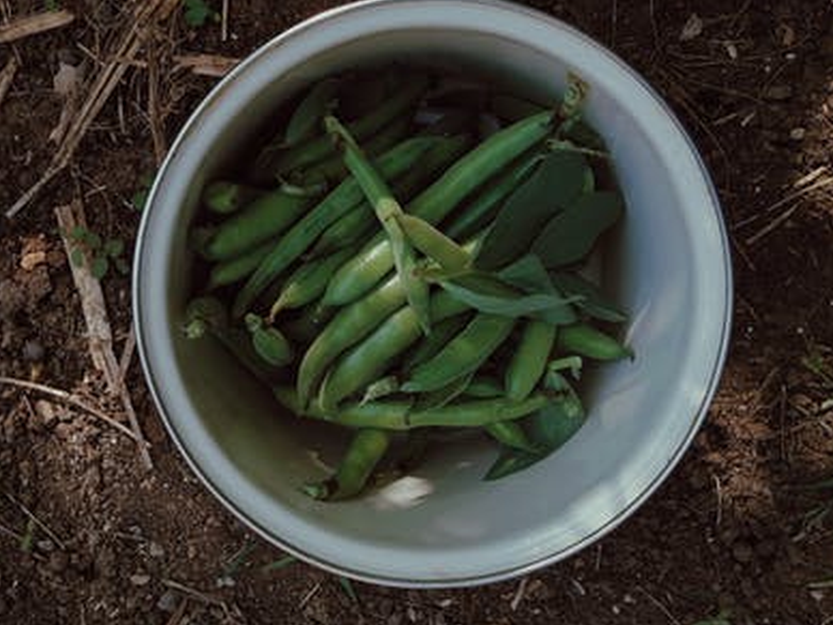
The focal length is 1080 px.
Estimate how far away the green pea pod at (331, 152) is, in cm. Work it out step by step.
Edges: (284, 182), (409, 119)
Real size ≈ 6.6 cm
Apparent size = √((409 - 284)² + (182 - 119)²) = 140 px
Depth = focal length · real size / apparent size = 1080 · 6.6 / 140 = 50.9 cm
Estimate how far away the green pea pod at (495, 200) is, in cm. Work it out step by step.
Edges: (452, 238), (540, 153)
Real size ≈ 5.6 cm
Apparent size = √((540 - 452)² + (238 - 153)²) = 122 px
Depth = focal length · real size / apparent size = 1080 · 5.6 / 122 = 49.6 cm
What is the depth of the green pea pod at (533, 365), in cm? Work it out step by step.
Edges: (545, 321), (513, 401)
Real size ≈ 3.9 cm
Apparent size = √((545 - 513)² + (401 - 321)²) = 86 px
Depth = focal length · real size / apparent size = 1080 · 3.9 / 86 = 49.0 cm
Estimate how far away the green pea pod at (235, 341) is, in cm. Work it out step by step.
Edges: (184, 314), (285, 374)
Real size ≈ 5.5 cm
Apparent size = √((285 - 184)² + (374 - 314)²) = 117 px
Depth = focal length · real size / apparent size = 1080 · 5.5 / 117 = 50.8 cm
